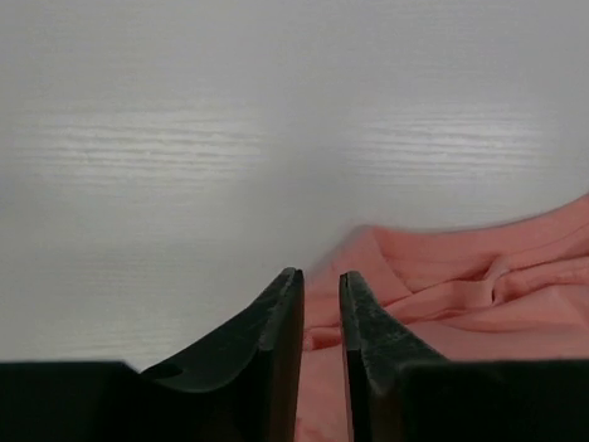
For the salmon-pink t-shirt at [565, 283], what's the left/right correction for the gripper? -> 0.14 m to the right
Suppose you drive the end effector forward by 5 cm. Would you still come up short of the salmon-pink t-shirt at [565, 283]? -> Yes
